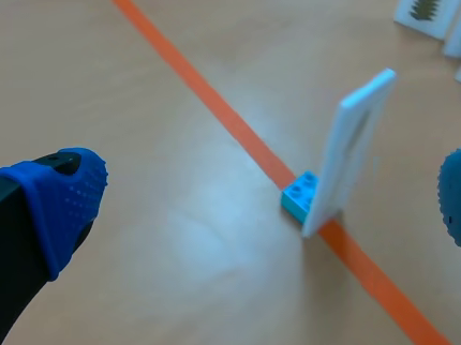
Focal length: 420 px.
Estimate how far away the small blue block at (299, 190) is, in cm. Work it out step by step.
Physical size ≈ 3.7 cm
Opposite edges: (290, 215), (307, 172)
Size in the image = √((307 − 290)² + (215 − 172)²) = 46 px
Depth = focal length × physical size / size in the image = 420 × 3.7 / 46 = 33.8 cm
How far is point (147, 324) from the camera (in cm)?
29.0
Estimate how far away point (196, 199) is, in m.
0.350
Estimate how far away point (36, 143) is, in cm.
37.9
